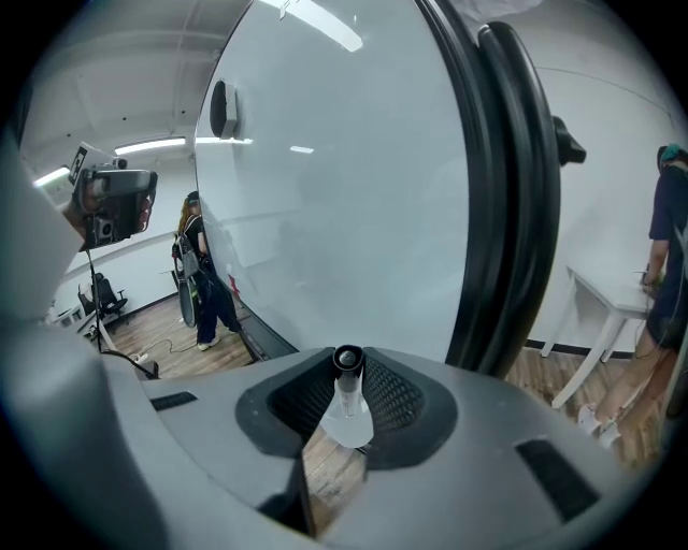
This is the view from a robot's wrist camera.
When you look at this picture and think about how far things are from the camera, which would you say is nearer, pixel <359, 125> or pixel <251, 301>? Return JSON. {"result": "pixel <359, 125>"}
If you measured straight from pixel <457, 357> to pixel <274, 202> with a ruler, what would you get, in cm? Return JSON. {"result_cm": 22.7}
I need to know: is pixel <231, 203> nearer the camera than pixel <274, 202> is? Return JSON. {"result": false}
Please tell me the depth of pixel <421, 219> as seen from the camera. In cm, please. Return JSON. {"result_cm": 8.3}
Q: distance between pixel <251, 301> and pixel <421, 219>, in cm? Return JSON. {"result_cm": 45.4}
